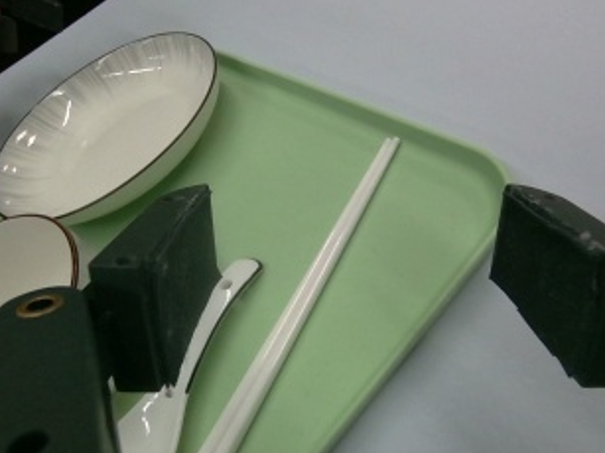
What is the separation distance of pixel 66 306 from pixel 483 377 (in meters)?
0.136

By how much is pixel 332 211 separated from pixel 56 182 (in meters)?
0.222

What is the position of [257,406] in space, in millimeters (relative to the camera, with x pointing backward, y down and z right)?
(-175, 73, -18)

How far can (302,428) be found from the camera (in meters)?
0.164

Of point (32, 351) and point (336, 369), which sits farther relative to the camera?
point (336, 369)

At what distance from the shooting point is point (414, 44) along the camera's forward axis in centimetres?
28.0

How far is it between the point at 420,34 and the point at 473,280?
0.619ft

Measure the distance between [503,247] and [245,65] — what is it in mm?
269

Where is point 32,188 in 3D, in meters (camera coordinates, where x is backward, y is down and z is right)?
(-0.316, -0.027, -0.191)

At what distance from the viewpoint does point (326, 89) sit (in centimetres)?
26.8

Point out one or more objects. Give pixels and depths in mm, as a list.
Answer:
- chopsticks [330,258]: 202 mm

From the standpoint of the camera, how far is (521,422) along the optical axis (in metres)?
0.138

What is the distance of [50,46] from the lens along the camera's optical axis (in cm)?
53.6

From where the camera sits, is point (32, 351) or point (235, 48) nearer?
point (32, 351)

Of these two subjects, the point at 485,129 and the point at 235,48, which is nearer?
the point at 485,129

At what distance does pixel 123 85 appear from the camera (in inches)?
14.31

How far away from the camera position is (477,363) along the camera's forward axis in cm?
15.3

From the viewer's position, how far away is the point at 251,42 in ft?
1.184
